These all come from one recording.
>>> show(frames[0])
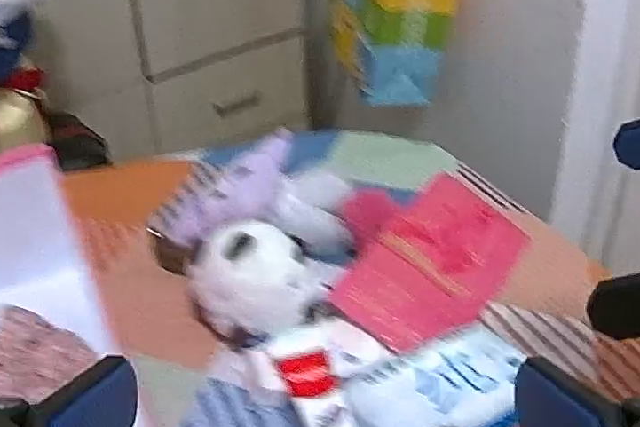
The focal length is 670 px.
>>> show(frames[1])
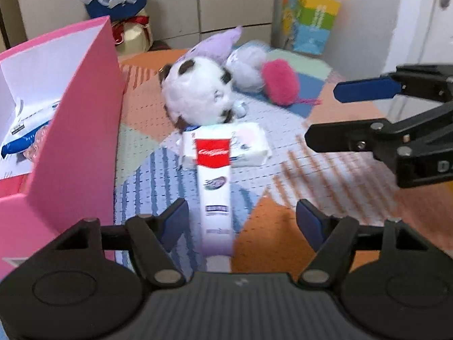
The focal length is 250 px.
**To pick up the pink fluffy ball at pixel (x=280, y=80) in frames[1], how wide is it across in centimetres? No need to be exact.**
Around 5 cm, I'd say.

